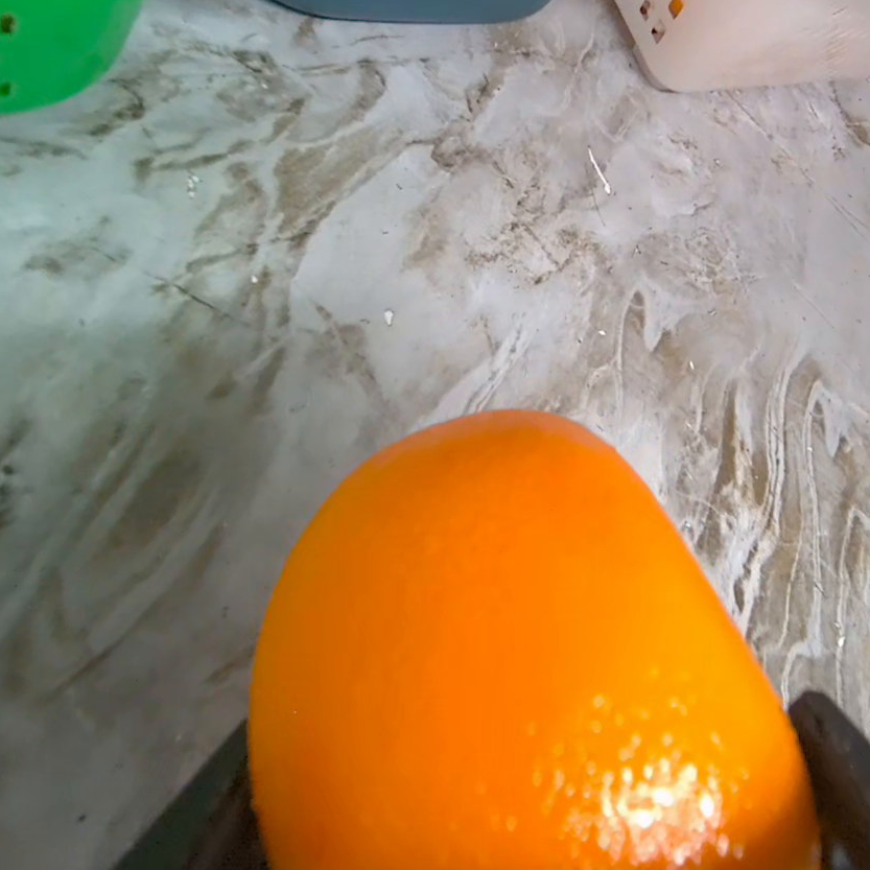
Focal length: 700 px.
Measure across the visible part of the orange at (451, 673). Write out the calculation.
Physical size ≈ 5.7 cm
Endpoints: (254, 673), (765, 673)
Size in pixels = 765 − 254 = 511 px
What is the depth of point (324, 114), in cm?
20.5
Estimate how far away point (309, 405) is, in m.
0.172
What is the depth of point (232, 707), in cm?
14.2
